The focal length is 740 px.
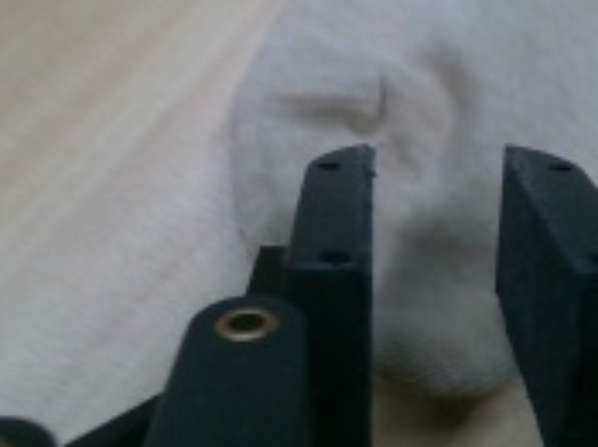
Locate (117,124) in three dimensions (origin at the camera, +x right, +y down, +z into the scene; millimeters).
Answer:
(-32, -18, 136)

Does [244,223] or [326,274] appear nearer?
[326,274]

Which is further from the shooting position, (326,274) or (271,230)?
(271,230)

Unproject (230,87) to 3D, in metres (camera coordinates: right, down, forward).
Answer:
(-0.012, -0.025, 0.137)

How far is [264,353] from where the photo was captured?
67mm

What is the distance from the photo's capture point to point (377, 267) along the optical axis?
101 mm

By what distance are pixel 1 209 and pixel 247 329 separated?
7.6cm

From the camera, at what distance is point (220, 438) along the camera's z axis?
0.06 meters

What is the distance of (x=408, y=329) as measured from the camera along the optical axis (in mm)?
98

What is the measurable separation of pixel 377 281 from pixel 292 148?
3.2 cm

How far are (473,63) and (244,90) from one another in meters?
0.04

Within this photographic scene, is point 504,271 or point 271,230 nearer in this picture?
point 504,271

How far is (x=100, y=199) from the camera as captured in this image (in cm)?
13.0

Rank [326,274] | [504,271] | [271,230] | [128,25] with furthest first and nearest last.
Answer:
[128,25] → [271,230] → [504,271] → [326,274]

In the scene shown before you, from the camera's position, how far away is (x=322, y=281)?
0.242ft

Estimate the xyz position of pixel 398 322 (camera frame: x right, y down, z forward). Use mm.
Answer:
(13, 13, 98)

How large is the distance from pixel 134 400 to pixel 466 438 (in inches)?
1.98

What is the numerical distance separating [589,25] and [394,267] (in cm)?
6.9

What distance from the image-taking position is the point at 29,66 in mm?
142

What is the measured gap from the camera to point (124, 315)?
0.402 ft

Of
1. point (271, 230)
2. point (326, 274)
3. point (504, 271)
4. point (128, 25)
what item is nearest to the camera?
point (326, 274)

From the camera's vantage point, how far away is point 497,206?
10.4 centimetres
